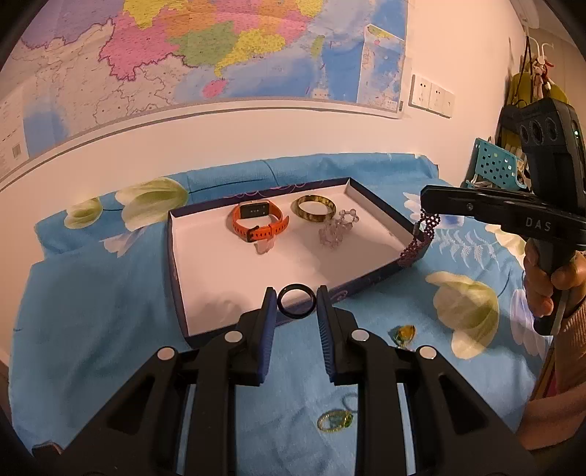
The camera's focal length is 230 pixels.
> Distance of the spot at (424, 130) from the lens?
Roughly 520 mm
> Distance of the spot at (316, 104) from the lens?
Roughly 358 mm
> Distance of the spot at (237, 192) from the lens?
Roughly 360 mm
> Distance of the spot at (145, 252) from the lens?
Roughly 235 mm
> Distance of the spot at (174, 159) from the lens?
Roughly 307 mm
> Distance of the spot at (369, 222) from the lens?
Roughly 328 mm
